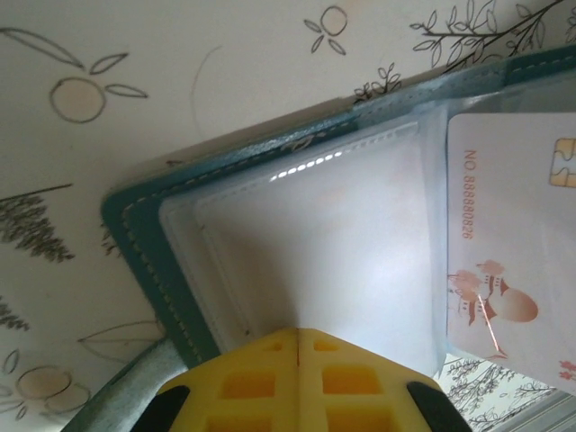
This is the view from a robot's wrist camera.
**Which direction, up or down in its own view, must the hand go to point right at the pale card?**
Up from the camera's view.

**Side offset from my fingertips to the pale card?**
Looks like 5.3cm right.

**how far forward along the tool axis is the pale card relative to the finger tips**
The pale card: 0.7cm.

